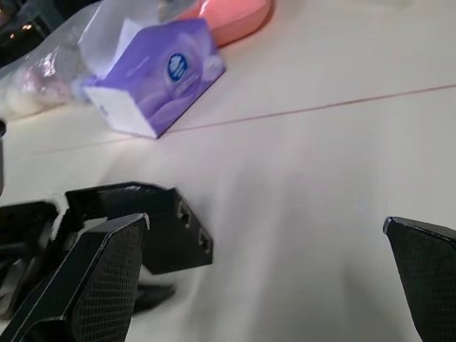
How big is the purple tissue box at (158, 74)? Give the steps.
Real size ≈ 14.4 cm
Edge pixels: (108, 122), (208, 28)
Size in pixels = sqrt((208 - 108)^2 + (122 - 28)^2) = 137 px
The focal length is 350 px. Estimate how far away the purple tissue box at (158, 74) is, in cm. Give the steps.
Depth = focal length * real size / size in pixels = 350 * 14.4 / 137 = 36.8 cm
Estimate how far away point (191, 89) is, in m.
0.352
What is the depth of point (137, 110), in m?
0.322
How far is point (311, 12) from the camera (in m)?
0.374
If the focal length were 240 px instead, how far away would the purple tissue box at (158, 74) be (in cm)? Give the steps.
Depth = focal length * real size / size in pixels = 240 * 14.4 / 137 = 25.2 cm
